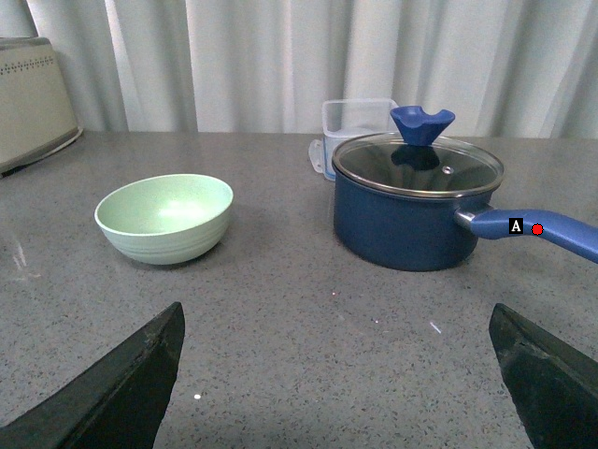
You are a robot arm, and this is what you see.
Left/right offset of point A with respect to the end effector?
right: 0.162 meters
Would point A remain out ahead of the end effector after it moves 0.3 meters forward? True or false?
false
